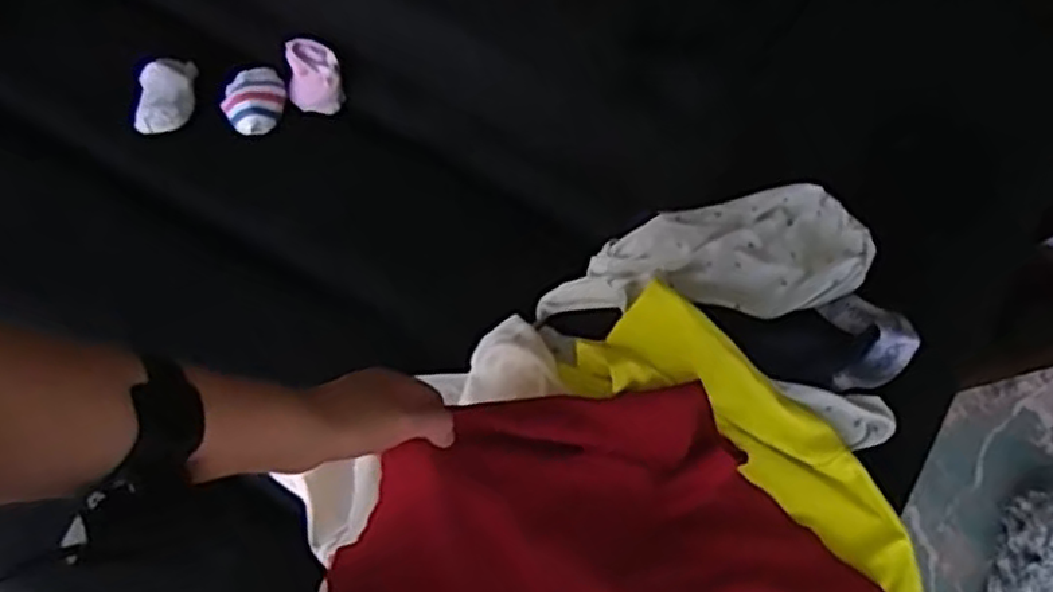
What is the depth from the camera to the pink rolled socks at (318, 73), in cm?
108.9
